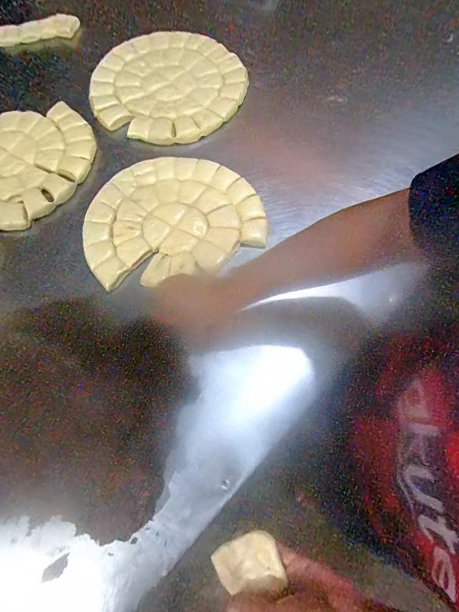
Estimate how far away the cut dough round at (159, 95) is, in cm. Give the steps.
Edges: (89, 88), (248, 88)
Real span ≈ 34.8 cm
Span in pixels = 248 − 89 = 159 px
Focal length ≈ 350 px
Depth = focal length × real span / span in pixels = 350 × 34.8 / 159 = 76.6 cm
